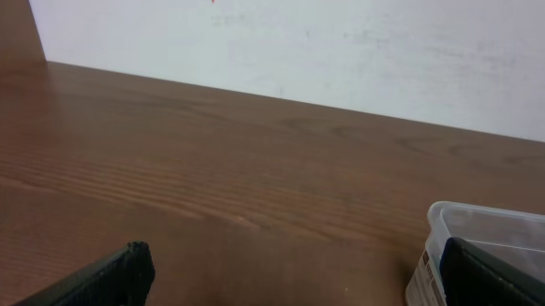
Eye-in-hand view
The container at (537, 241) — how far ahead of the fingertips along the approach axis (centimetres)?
approx. 11.7 centimetres
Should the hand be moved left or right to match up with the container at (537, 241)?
right
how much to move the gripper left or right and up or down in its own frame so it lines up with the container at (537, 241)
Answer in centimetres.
right: 20.4 centimetres / down: 10.5 centimetres
